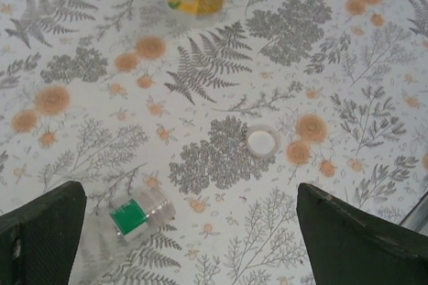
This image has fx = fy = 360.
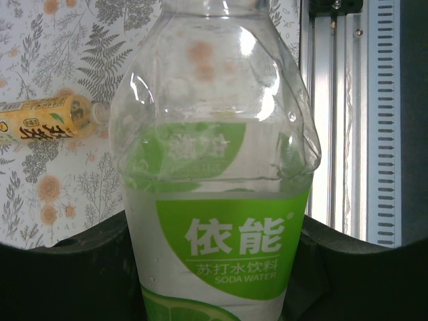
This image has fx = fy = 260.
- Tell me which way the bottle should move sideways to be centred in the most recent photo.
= right
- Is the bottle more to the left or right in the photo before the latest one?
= left
